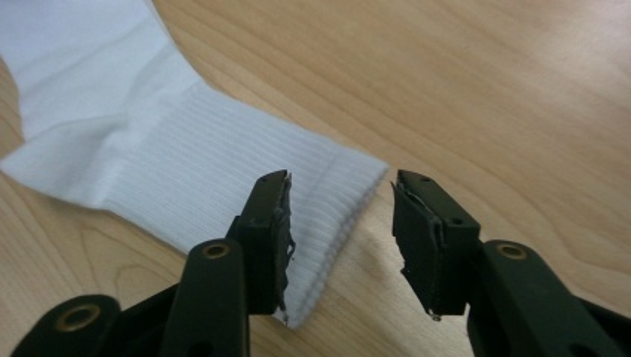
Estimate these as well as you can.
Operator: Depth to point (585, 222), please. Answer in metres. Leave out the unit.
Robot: 0.138
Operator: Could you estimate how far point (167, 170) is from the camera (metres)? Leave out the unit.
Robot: 0.143
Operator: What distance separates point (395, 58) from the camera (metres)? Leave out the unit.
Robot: 0.176
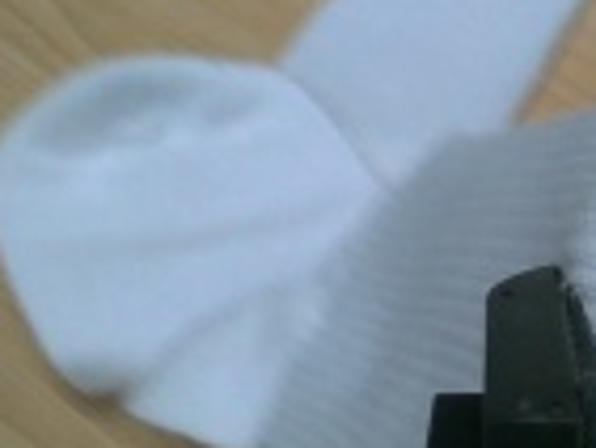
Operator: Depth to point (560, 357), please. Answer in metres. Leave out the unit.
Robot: 0.083
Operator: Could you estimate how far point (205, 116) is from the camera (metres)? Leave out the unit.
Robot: 0.252
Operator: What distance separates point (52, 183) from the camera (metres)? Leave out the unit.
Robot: 0.255
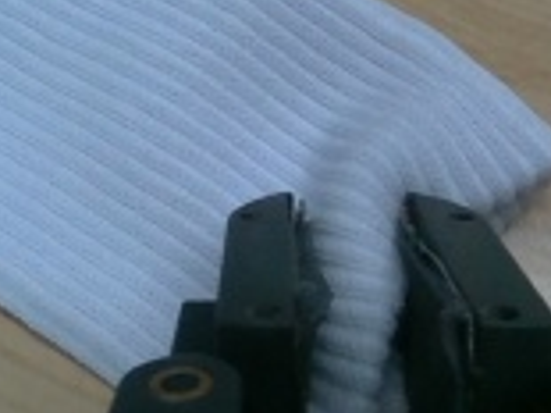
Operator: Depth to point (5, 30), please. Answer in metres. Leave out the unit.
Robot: 0.118
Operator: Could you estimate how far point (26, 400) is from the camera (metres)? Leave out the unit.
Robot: 0.105
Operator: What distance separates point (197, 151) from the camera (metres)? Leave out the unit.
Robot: 0.103
